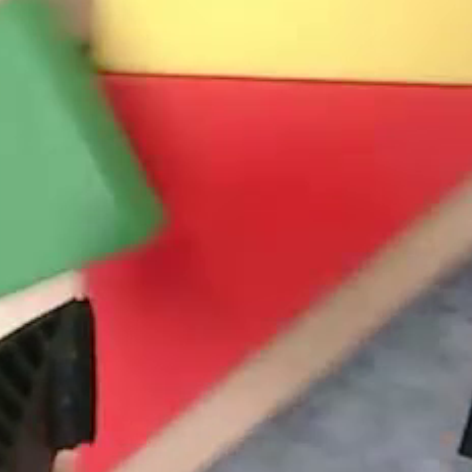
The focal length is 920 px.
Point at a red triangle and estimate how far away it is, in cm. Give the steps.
Location: (283, 182)
Edge pixels: (142, 76), (322, 294)
Apparent size = √((322 - 142)² + (294 - 76)²) = 283 px
Real size ≈ 4.4 cm
Depth = focal length × real size / apparent size = 920 × 4.4 / 283 = 14.3 cm
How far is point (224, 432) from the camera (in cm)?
15.0
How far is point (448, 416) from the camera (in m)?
0.154
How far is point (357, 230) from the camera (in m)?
0.139
